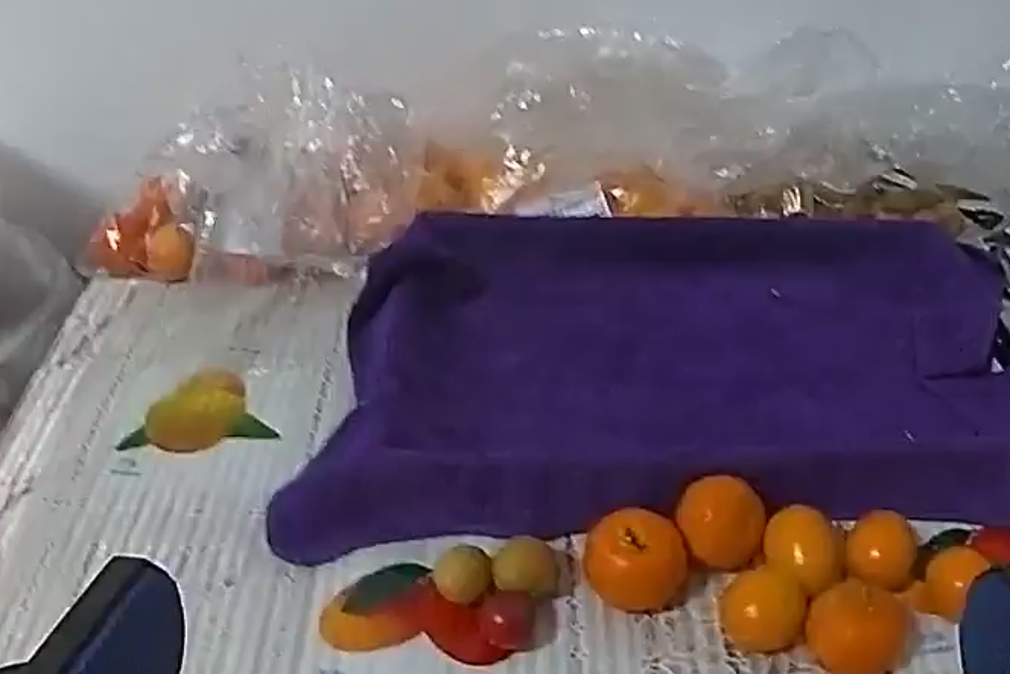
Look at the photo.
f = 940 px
Query: How wide is the orange fruit seen at (635, 559) where the fingers would close on it?
1) 0.089 m
2) 0.041 m
Result: 2)
Query: What is the distance between the camera and the purple cloth seen at (542, 373)?
1) 0.809 m
2) 1.331 m
3) 0.299 m
4) 0.492 m
Result: 4)
Query: Taking depth into account, what's the distance between the purple cloth seen at (542, 373) and the orange fruit seen at (635, 559)?
1) 0.034 m
2) 0.073 m
3) 0.157 m
Result: 3)
